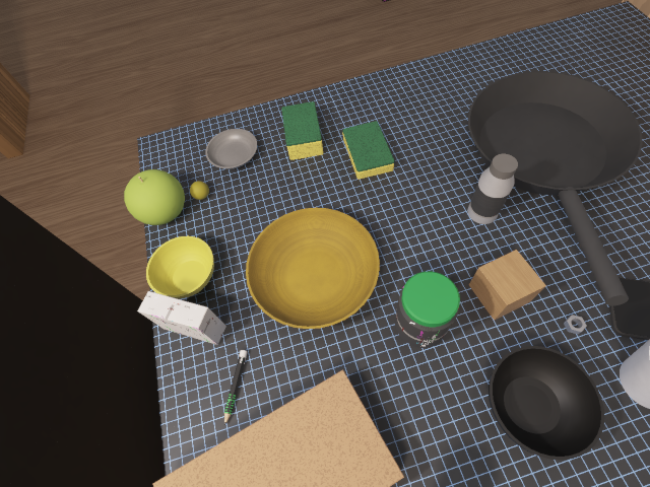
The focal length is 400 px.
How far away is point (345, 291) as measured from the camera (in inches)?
21.11

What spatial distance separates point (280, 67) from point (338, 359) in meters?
1.757

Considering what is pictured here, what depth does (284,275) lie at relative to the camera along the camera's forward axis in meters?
0.558

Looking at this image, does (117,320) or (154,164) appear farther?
(117,320)

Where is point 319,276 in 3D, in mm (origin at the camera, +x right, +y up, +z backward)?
(-8, -46, -553)

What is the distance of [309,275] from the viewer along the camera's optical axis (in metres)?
0.555

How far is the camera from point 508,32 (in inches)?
74.95

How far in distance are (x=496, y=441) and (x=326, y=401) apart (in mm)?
193

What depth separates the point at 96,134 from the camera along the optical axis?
5.955 feet

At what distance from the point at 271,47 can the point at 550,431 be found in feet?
6.704

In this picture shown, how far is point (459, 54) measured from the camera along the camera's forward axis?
0.756 meters

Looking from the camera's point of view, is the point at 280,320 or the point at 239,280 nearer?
the point at 280,320

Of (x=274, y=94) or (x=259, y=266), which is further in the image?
(x=274, y=94)

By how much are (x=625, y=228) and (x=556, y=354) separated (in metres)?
0.241

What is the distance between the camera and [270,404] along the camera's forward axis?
18.92 inches

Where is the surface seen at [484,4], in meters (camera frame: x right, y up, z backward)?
(0.811, 1.212, -2.026)

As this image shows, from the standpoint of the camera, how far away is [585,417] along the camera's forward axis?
0.424 meters
